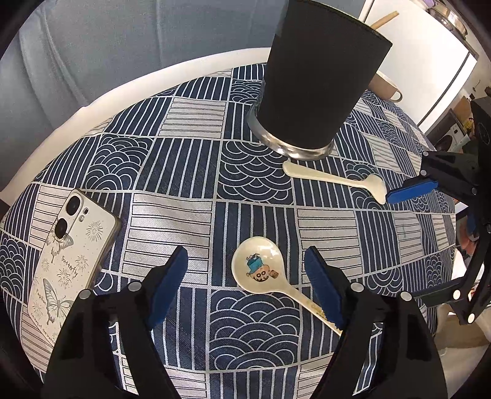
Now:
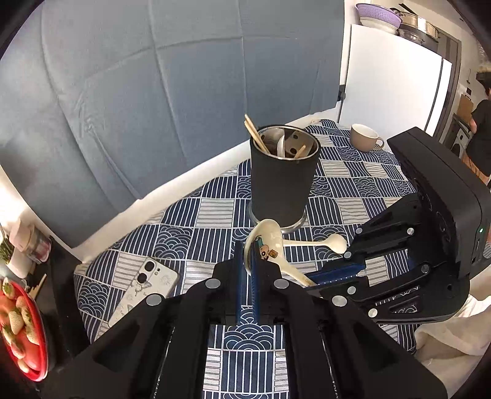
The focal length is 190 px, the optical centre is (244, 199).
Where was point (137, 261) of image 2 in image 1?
[60, 198]
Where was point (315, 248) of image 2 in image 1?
[350, 189]
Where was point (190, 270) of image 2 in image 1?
[141, 213]
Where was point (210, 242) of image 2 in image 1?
[180, 159]
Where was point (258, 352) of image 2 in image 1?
[273, 370]
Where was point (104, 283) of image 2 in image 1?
[21, 239]
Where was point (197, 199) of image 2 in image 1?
[167, 98]
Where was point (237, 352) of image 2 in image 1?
[235, 373]
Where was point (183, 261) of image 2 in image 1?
[128, 194]
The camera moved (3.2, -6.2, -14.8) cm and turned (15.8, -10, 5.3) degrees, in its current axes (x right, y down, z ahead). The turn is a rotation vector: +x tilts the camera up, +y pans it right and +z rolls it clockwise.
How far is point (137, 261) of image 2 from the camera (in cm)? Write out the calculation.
Same point in image 1: (60, 198)
Lens distortion: too large to triangulate
Estimated depth ≈ 30.5 cm
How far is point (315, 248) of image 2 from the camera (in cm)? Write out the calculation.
Same point in image 1: (350, 189)
Lens distortion: too large to triangulate
Estimated depth ≈ 32.1 cm
